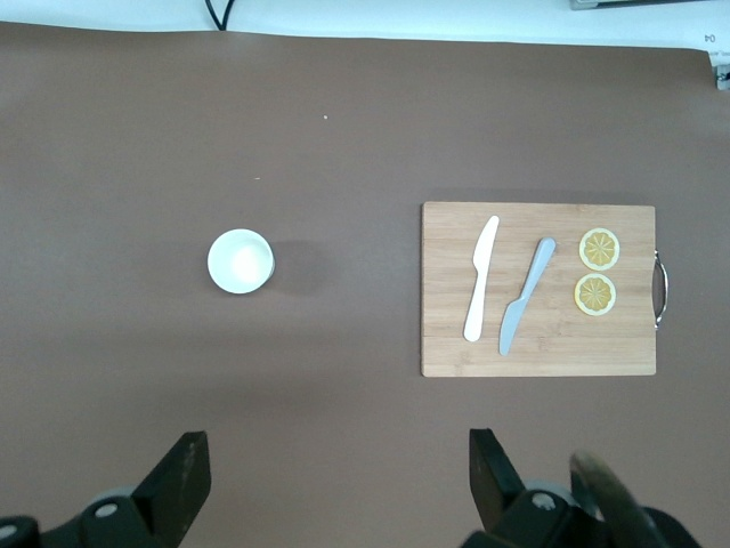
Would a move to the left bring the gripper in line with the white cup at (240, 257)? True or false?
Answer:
true
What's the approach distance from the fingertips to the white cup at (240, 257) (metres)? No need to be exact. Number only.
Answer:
0.40
